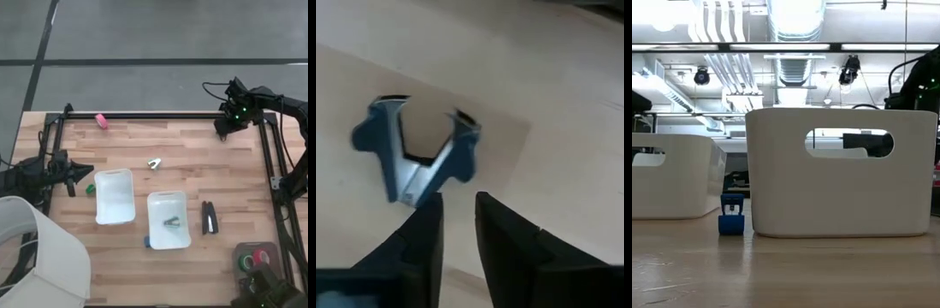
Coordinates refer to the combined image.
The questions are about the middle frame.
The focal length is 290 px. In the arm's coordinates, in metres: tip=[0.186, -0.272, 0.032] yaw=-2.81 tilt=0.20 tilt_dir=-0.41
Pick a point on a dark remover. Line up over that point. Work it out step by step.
Dark remover: at (416, 161)
Where the gripper would land: (469, 183)
Offset right in the picture ≈ -0.025 m
Offset up in the picture ≈ 0.011 m
Picture right, in the arm's axes = (cos(yaw), sin(yaw)) = (cos(-2.81), sin(-2.81)) = (-0.946, -0.326)
Picture up, in the arm's axes = (-sin(yaw), cos(yaw)) = (0.326, -0.946)
Move = offset right × picture right + offset up × picture up = -0.025 × (-0.946, -0.326) + 0.011 × (0.326, -0.946) = (0.027, -0.002) m
Target = tip + move = (0.186, -0.272) + (0.027, -0.002) = (0.213, -0.274) m
Length of the move = √(0.027² + (-0.002)²) = 0.027 m
Already lined up (within 0.02 m)? 0.027 ≥ 0.02, so no
